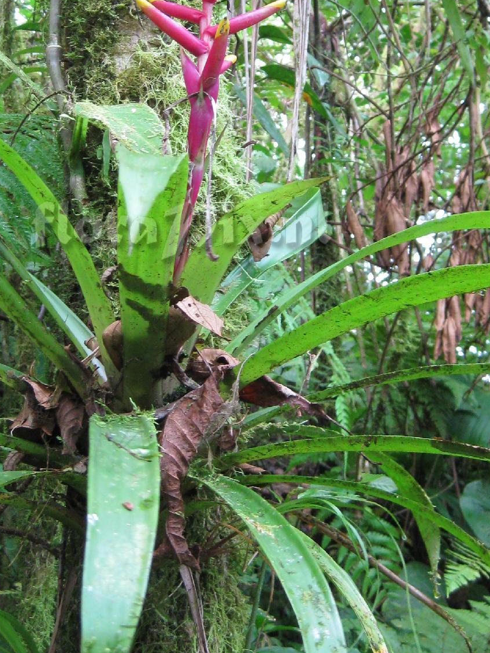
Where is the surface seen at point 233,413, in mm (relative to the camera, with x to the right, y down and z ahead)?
(-16, 108, 924)

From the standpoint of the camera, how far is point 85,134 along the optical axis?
106cm

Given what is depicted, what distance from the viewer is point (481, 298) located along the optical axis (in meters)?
1.94

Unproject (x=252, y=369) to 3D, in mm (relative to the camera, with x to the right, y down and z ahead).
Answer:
(8, 52, 899)

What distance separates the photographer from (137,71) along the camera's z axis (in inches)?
44.1

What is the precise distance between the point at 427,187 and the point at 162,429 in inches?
49.2

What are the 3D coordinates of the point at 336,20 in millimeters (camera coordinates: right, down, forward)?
(291, -970, 2160)

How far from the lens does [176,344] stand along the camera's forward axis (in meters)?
0.88

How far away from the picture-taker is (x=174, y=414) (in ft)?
2.69

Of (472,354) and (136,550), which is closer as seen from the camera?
(136,550)

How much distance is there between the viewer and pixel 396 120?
8.22 ft

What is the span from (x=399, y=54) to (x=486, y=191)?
1.55 ft

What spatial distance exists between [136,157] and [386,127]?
132cm

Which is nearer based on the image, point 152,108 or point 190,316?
point 190,316

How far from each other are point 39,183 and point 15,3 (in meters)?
1.55

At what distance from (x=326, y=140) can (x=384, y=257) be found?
516mm

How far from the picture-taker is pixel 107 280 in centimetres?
99

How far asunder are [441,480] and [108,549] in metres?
1.92

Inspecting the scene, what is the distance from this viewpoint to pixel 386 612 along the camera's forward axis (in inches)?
77.1

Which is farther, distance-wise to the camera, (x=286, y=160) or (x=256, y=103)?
(x=256, y=103)

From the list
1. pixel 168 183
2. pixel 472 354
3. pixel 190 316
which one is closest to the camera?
pixel 168 183

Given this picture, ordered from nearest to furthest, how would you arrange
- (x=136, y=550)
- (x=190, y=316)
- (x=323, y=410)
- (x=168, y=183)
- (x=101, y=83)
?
(x=136, y=550), (x=168, y=183), (x=190, y=316), (x=323, y=410), (x=101, y=83)

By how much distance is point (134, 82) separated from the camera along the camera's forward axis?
112 cm
